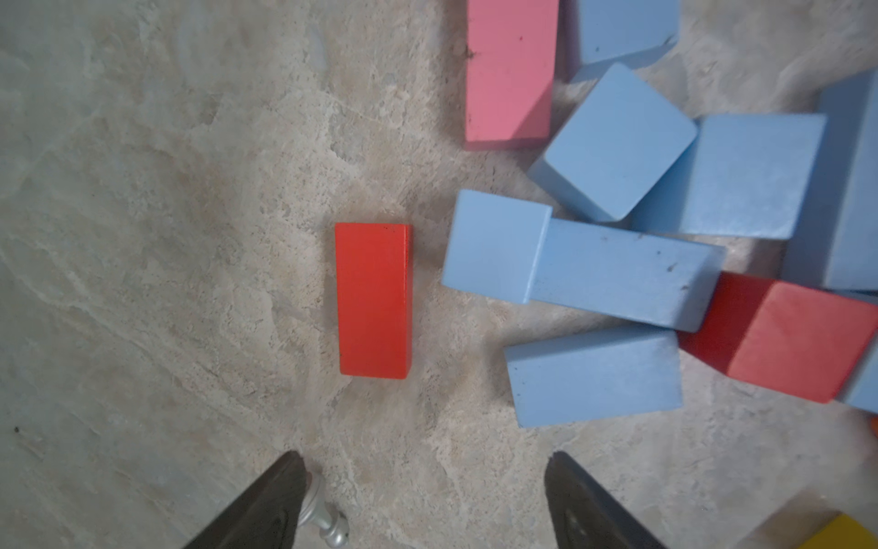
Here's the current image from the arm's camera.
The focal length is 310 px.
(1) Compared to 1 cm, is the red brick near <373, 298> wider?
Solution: yes
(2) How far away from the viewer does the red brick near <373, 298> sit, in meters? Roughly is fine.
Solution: 0.12 m
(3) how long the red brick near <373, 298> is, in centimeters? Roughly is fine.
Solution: 6 cm
